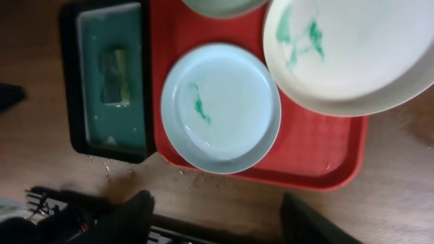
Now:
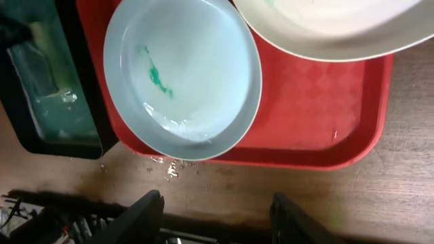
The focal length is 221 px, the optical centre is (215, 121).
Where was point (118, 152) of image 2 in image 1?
[152, 161]
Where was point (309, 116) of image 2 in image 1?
[310, 150]
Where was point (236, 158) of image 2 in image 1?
[252, 175]
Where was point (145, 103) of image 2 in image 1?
[186, 125]
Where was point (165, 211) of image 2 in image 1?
[180, 219]
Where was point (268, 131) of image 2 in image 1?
[279, 158]
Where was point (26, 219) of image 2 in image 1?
[48, 214]
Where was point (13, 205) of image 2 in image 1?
[36, 199]
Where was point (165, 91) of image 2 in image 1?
[204, 118]
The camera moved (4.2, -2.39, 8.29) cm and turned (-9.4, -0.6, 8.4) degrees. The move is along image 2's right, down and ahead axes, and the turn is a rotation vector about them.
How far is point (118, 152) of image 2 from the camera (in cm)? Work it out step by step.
In image 1: (152, 161)
Lens distortion: small
Without the rotation = (152, 161) rotated by (9.4, 0.6, -8.4) degrees = (159, 133)
Parallax in x = 159 - 118 = 41 px
Pixels from centre = 159 - 215 = -56 px
Depth = (focal length · move right - pixels from centre · move ahead) / parallax = (221 · 4.2 - (-56) · 8.29) / 41 = (928.2 - (-464.24)) / 41 = 1392.44 / 41 = 34.0 cm
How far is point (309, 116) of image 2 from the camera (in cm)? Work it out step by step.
In image 1: (310, 150)
Lens distortion: small
Without the rotation = (310, 150) rotated by (9.4, 0.6, -8.4) degrees = (313, 99)
Parallax in y = 99 - 116 = -17 px
Pixels from centre = 99 - 121 = -22 px
Depth = (focal length · move down - pixels from centre · move ahead) / parallax = (221 · (-2.39) - (-22) · 8.29) / (-17) = (-528.19 - (-182.38)) / (-17) = -345.81 / (-17) = 20.3 cm
